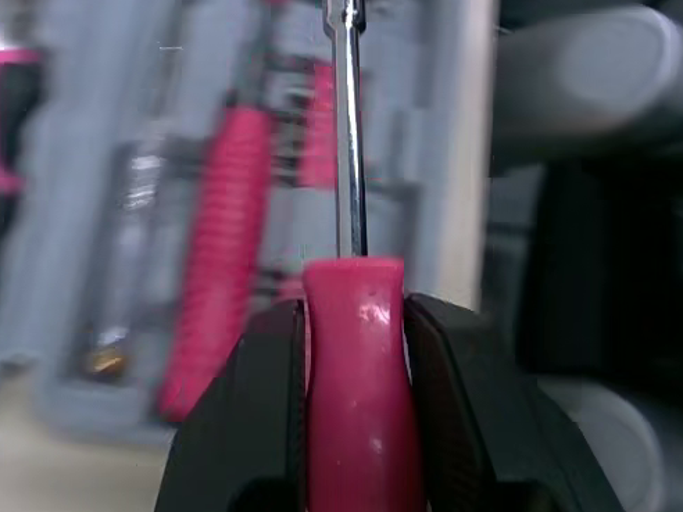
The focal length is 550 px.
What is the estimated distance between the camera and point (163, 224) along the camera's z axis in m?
0.176

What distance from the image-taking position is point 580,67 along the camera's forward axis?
1.103 feet

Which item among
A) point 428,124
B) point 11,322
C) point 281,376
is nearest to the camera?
point 281,376

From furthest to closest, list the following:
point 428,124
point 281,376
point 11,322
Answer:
point 428,124
point 11,322
point 281,376

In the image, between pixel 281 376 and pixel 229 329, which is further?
pixel 229 329

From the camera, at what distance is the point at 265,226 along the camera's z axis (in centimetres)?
18.4

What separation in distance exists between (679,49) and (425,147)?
20.7 centimetres

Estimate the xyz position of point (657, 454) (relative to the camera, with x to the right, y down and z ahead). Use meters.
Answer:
(0.164, 0.103, 0.288)

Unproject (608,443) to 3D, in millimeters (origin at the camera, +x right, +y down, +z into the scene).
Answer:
(146, 102, 302)

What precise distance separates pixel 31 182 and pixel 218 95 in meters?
0.066

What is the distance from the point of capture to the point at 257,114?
0.613 feet

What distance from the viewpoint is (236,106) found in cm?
18.6

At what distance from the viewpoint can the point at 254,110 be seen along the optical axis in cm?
18.7

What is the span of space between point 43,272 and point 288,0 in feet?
0.407

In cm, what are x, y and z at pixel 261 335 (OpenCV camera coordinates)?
(-1.2, 1.2, 8.1)

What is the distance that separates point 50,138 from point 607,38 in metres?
0.309

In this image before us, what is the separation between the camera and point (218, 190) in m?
0.180

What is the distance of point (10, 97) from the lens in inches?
6.53

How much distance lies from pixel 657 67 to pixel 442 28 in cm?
16.9

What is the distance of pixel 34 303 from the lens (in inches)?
6.17

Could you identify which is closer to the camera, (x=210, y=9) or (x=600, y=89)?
(x=210, y=9)

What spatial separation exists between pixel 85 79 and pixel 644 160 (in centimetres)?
32.5

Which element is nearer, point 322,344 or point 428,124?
point 322,344
